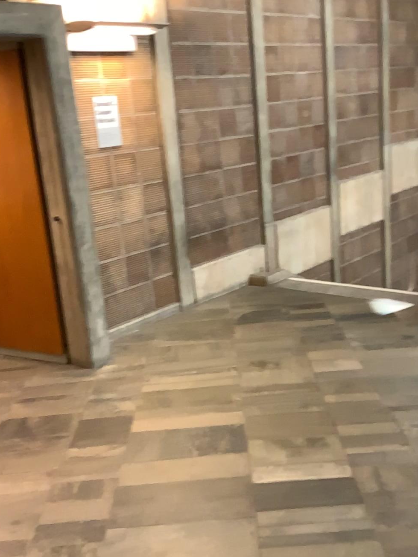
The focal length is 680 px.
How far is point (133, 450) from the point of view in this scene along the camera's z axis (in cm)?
333

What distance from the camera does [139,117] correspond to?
4.92 m

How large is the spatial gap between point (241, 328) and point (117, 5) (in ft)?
8.05

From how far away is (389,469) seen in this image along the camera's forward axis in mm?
2955

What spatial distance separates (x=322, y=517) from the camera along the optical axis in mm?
2663

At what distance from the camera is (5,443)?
3524 millimetres

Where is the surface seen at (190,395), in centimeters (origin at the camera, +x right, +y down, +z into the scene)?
(-10, 68, 389)

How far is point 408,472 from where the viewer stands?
291cm

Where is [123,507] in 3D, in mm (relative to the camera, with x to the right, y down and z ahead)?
(-358, 963, 2844)

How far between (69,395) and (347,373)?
1.67 metres

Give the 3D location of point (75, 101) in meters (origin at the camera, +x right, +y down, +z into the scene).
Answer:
(-0.91, -1.20, 4.60)

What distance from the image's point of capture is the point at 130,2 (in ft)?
15.8

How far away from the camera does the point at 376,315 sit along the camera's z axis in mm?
4926

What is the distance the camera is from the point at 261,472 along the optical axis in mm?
3027

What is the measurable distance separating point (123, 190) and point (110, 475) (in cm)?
241
